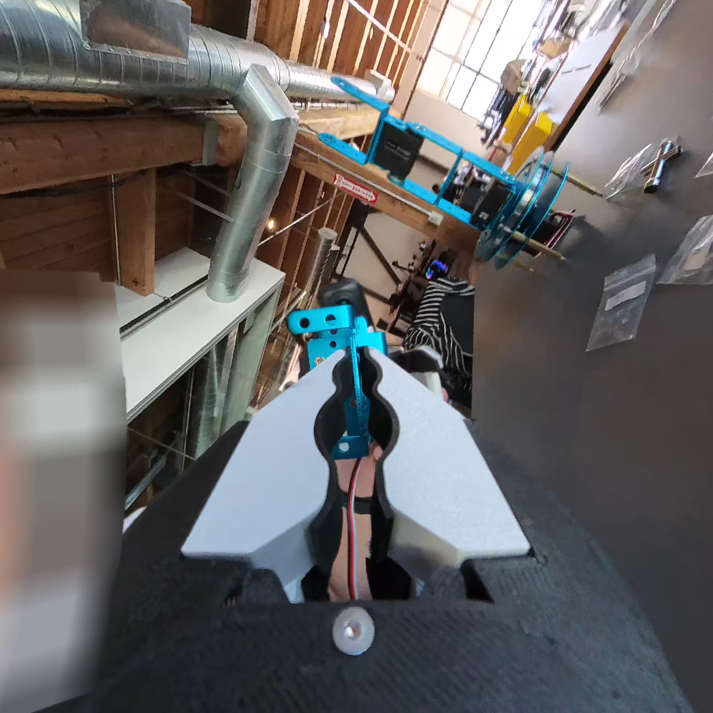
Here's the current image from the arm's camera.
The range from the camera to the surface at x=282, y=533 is 6.5 cm.
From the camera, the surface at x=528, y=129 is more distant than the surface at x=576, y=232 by 182.8 cm.
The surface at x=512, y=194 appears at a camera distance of 38.4 cm.
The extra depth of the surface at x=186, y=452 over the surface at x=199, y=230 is 66.9 cm.
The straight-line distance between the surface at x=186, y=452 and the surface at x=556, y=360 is 525.0 cm.
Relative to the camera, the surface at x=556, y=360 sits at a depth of 29.4 cm.
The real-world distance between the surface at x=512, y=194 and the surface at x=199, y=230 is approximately 432.9 cm.
